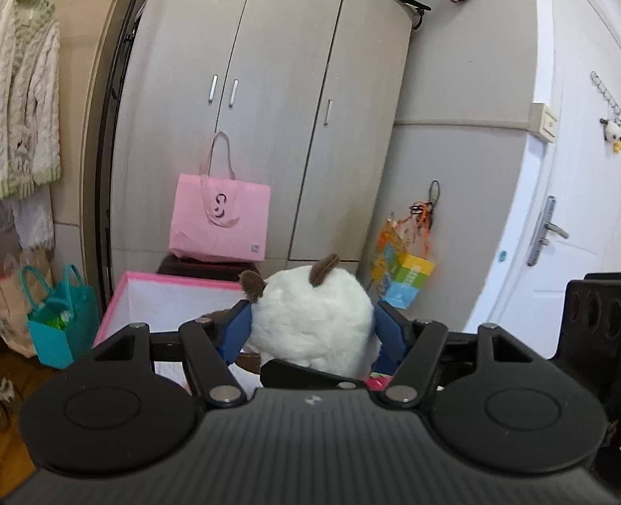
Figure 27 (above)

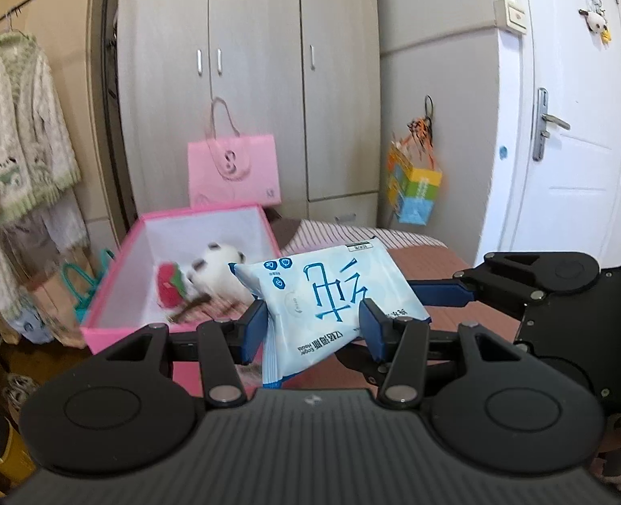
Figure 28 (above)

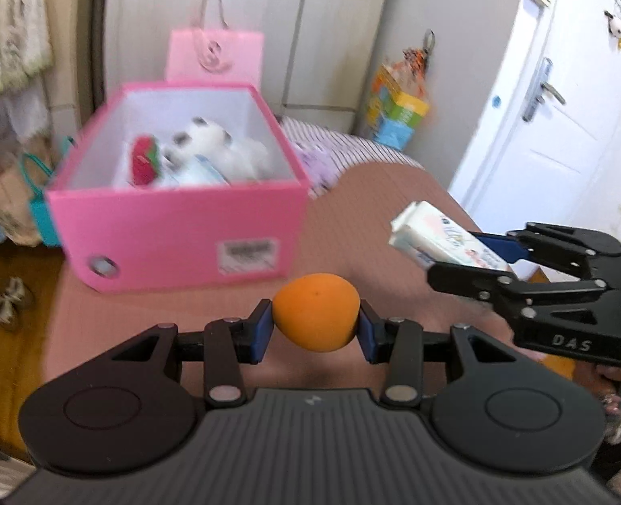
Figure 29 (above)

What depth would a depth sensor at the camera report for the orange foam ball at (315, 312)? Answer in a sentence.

The orange foam ball at (315, 312) sits 12.7 centimetres from the camera.

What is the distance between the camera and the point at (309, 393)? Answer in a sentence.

The distance from the camera to the point at (309, 393) comes out to 6.4 centimetres.

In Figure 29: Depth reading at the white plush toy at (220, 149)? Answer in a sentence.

The distance from the camera to the white plush toy at (220, 149) is 33.8 centimetres.

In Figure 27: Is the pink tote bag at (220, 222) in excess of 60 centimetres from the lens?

Yes.

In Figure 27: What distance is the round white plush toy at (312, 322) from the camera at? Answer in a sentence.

Relative to the camera, the round white plush toy at (312, 322) sits at a depth of 13.0 centimetres.

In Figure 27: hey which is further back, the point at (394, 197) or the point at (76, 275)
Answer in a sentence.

Between the point at (394, 197) and the point at (76, 275), the one lying at greater depth is the point at (394, 197).

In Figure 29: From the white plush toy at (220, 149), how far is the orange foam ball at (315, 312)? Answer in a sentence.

Measured in 3D, the distance from the white plush toy at (220, 149) to the orange foam ball at (315, 312) is 28.2 centimetres.

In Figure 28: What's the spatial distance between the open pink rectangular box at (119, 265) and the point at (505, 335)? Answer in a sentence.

Taking depth into account, the open pink rectangular box at (119, 265) and the point at (505, 335) are 51.7 centimetres apart.

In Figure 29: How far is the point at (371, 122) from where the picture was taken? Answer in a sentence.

The point at (371, 122) sits 97.9 centimetres from the camera.

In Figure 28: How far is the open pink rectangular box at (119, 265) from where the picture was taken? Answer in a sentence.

The distance from the camera to the open pink rectangular box at (119, 265) is 32.1 centimetres.

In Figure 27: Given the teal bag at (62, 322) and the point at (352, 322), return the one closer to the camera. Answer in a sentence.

Between the teal bag at (62, 322) and the point at (352, 322), the one closer to the camera is the point at (352, 322).

